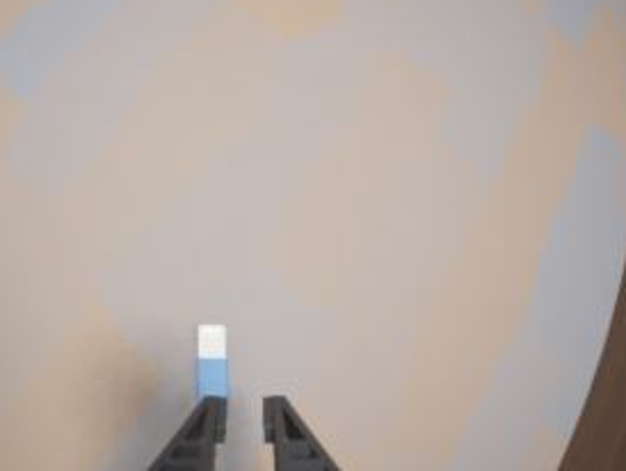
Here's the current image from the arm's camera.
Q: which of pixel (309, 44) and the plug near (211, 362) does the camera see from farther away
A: pixel (309, 44)
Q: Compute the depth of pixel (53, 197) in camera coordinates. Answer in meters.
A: 0.211
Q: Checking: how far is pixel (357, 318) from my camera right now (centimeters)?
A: 23.6
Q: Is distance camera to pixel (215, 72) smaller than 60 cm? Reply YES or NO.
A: YES
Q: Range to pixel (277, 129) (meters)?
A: 0.251
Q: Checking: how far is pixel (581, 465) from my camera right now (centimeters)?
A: 96.5
